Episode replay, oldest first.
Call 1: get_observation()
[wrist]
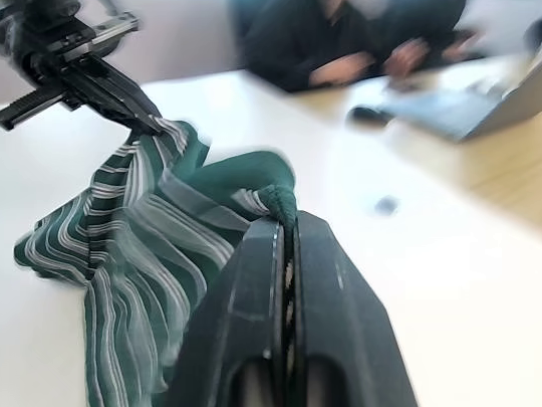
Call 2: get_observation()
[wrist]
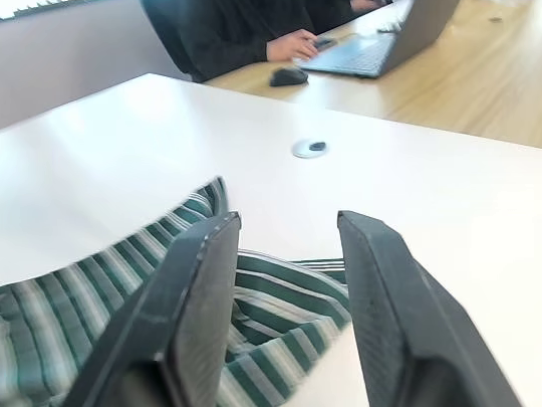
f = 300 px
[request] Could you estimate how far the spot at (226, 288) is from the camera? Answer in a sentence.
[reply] The spot at (226, 288) sits about 3.1in away.
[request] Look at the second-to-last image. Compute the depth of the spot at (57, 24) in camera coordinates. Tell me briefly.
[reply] Close to 9.6in.
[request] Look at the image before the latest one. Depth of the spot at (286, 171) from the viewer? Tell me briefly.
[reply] Looks like 4.2in.
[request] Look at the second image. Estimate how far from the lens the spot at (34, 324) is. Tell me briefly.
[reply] Close to 10.8in.
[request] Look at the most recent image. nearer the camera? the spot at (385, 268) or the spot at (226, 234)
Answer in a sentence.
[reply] The spot at (385, 268) is the nearer one.
